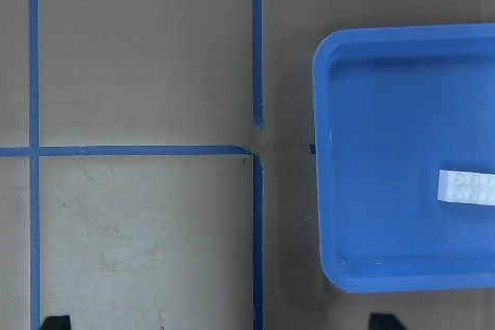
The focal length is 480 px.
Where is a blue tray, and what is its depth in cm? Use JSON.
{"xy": [415, 102], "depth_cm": 51.6}
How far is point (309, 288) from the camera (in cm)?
52.2
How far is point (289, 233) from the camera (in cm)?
52.2
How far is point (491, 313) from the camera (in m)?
0.518
